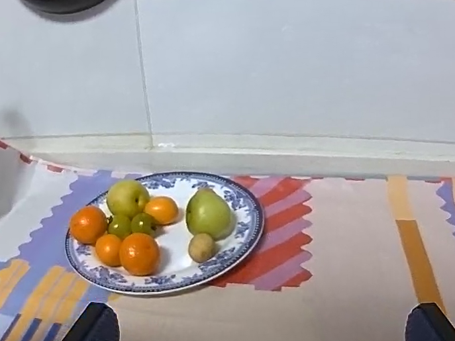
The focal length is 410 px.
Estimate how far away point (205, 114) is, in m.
0.497
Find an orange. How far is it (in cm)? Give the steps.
Pixel: (140, 253)
Opposite edges: (139, 232), (139, 275)
Apparent span = 275 − 232 = 43 px
Actual span ≈ 4.0 cm
Distance = focal length × actual span ÷ apparent span = 410 × 4.0 ÷ 43 = 38.1 cm
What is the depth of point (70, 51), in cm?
46.8
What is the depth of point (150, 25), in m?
0.443
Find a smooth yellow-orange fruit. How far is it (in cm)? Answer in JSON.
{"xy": [107, 247], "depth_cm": 37.1}
